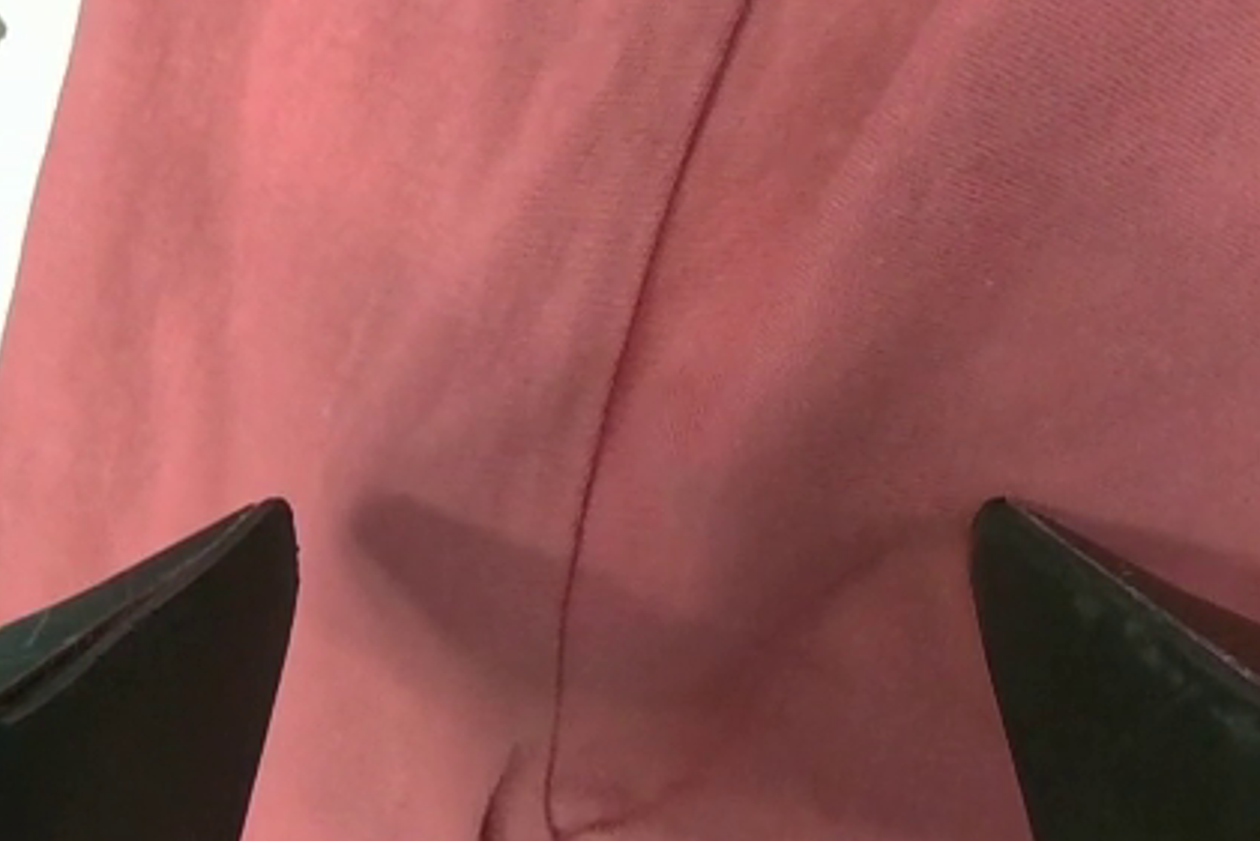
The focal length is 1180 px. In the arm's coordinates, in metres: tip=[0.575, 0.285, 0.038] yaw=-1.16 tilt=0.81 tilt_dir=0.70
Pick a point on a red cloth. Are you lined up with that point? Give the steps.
Red cloth: at (689, 121)
Where the gripper would land if it went straight down: (651, 514)
Gap right in the picture ≈ 0.006 m
Gap up in the picture ≈ 0.051 m
Picture right, in the arm's axes = (cos(yaw), sin(yaw)) = (cos(-1.16), sin(-1.16)) = (0.399, -0.917)
Picture up, in the arm's axes = (-sin(yaw), cos(yaw)) = (0.917, 0.399)
Move = gap right × picture right + gap up × picture up = 0.006 × (0.399, -0.917) + 0.051 × (0.917, 0.399) = (0.049, 0.015) m
New position = tip + move = (0.575, 0.285) + (0.049, 0.015) = (0.624, 0.300) m
Distance to move = √(0.049² + 0.015²) = 0.051 m
Lined up (within 0.02 m)? 0.051 ≥ 0.02, so no
